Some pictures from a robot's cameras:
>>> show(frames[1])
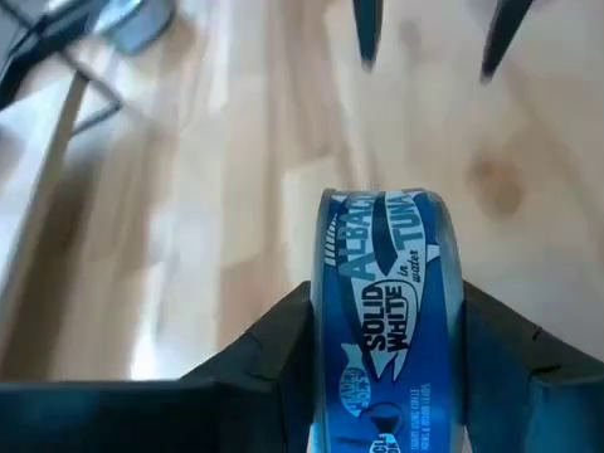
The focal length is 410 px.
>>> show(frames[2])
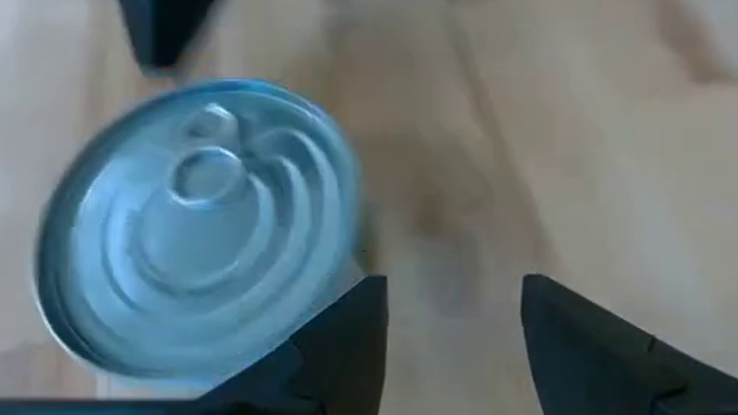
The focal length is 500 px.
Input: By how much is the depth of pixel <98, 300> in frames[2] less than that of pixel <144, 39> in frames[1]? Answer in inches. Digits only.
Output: 11.5
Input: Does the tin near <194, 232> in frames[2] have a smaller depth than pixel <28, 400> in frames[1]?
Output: No.
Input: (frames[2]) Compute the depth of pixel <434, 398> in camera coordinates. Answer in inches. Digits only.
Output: 5.3
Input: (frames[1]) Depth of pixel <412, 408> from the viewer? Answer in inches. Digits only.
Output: 3.1
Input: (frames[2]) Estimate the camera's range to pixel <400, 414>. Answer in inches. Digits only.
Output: 5.3
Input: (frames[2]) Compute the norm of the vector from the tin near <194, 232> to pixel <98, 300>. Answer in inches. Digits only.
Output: 1.1
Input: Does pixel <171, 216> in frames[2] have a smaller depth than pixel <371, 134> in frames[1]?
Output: Yes.
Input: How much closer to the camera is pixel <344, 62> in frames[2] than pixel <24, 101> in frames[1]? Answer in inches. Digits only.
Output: 7.5
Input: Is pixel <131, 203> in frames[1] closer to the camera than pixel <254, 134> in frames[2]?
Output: No.
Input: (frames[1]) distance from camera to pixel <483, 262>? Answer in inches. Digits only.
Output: 6.4
